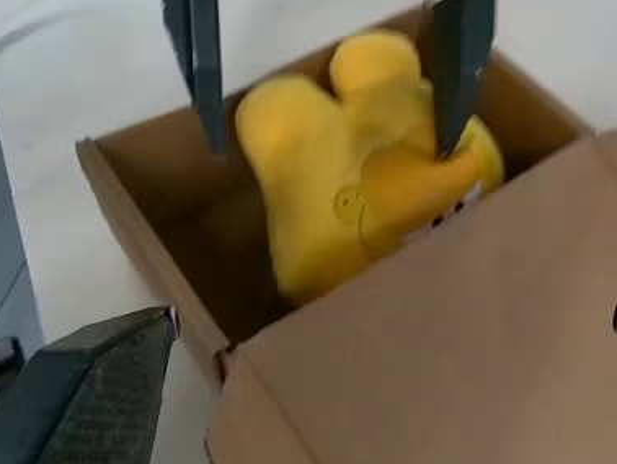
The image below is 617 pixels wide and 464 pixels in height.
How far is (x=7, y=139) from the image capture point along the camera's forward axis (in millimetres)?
306

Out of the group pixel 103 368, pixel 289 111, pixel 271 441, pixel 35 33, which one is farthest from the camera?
pixel 35 33

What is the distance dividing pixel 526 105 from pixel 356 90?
64mm

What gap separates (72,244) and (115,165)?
0.194 feet

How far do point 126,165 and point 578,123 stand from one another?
158 millimetres

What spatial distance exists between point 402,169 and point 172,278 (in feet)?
0.265

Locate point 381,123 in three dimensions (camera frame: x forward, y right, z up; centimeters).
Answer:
(22.0, 2.5, 3.7)

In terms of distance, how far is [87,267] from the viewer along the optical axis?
26.2 cm

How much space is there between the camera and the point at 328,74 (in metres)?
0.245

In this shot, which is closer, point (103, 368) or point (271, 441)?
point (103, 368)

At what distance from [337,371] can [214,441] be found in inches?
1.37

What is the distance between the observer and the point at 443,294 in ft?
0.586

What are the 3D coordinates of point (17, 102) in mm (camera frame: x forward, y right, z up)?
(324, -138, 61)

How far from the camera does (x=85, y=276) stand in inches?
10.18

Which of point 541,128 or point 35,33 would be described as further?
point 35,33

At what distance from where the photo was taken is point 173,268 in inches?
7.35

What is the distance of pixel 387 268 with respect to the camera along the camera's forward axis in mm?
180

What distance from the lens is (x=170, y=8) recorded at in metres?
0.186

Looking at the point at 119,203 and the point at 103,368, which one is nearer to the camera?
the point at 103,368

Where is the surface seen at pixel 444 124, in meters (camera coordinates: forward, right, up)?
(0.212, 0.045, 0.035)

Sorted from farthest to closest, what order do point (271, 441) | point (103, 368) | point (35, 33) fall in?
1. point (35, 33)
2. point (271, 441)
3. point (103, 368)

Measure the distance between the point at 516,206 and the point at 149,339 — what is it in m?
0.136

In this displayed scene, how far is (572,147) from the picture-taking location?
0.207 meters
